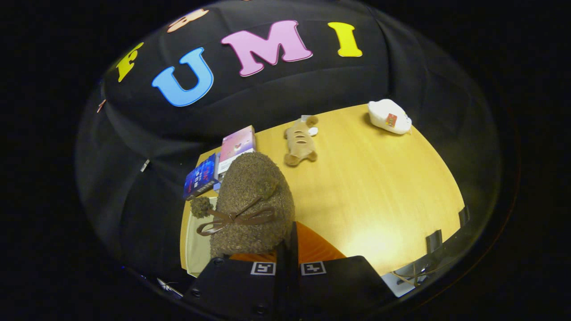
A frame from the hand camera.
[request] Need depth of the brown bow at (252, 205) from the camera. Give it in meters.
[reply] From the lens, the brown bow at (252, 205) is about 0.118 m away.
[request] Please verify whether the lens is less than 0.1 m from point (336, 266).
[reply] Yes
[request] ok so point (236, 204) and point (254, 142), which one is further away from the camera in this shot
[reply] Ranking point (236, 204) and point (254, 142) by depth, the farther comes out as point (254, 142).
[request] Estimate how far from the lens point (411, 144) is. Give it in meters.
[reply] The distance from the camera to point (411, 144) is 0.418 m.
